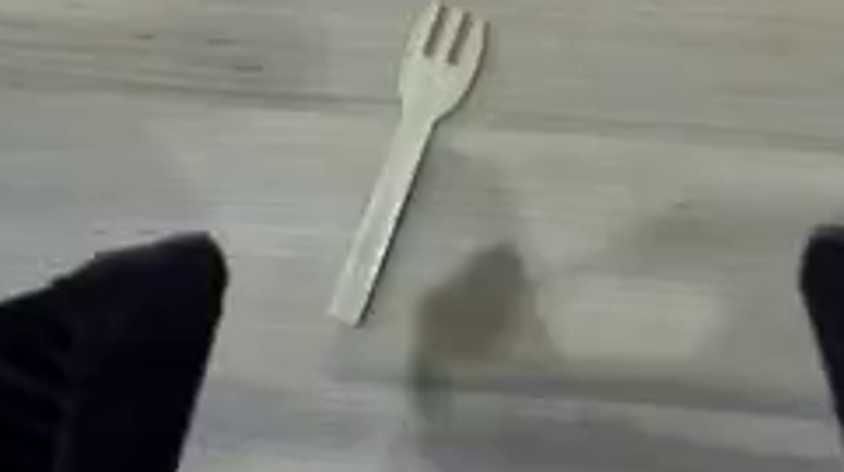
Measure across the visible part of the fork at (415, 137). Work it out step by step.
True span ≈ 11.1 cm
Edges: (354, 321), (458, 10)
Span in pixels = √((458 − 354)² + (321 − 10)²) = 328 px
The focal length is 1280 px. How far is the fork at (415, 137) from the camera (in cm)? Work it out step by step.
Depth = focal length × true span ÷ span in pixels = 1280 × 11.1 ÷ 328 = 43.3 cm
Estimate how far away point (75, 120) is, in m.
0.440
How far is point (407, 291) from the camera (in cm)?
43.1
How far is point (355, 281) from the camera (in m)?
0.428
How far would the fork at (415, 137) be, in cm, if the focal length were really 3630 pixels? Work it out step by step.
Depth = focal length × true span ÷ span in pixels = 3630 × 11.1 ÷ 328 = 122.8 cm
